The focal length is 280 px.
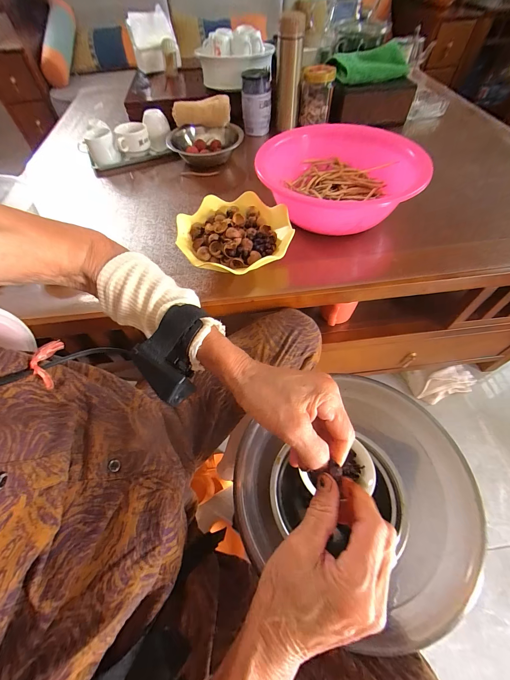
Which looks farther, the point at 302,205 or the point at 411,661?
the point at 302,205

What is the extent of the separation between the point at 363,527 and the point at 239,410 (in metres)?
0.29

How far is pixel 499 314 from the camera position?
0.63 m

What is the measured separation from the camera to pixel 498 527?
67.1 centimetres

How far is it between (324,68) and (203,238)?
0.70 metres

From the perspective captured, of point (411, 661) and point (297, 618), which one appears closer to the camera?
point (297, 618)

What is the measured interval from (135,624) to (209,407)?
0.24 meters

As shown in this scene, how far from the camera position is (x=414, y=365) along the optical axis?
79.0 centimetres

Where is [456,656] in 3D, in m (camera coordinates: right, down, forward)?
(0.416, 0.652, 0.569)

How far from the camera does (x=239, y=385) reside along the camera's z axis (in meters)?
0.23

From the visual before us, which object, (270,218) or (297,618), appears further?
(270,218)

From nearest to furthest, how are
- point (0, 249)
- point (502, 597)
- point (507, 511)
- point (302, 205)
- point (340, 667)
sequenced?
point (0, 249) < point (340, 667) < point (302, 205) < point (502, 597) < point (507, 511)

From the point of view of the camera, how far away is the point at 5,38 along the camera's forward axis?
131.5 cm

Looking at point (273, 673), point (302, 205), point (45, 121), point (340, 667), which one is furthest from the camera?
point (45, 121)

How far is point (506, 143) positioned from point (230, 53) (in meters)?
0.79

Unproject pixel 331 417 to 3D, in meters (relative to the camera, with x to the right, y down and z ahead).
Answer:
(0.060, 0.061, 0.216)

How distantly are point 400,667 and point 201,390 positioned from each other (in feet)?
1.15

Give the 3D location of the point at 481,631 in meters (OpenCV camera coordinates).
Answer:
(0.475, 0.611, 0.579)

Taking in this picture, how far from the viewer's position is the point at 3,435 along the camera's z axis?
0.655ft

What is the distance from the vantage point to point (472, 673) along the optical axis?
21.63 inches

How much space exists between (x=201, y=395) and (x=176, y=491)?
14.1 cm

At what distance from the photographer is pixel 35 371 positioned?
258mm

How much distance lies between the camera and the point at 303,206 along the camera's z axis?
18.48 inches
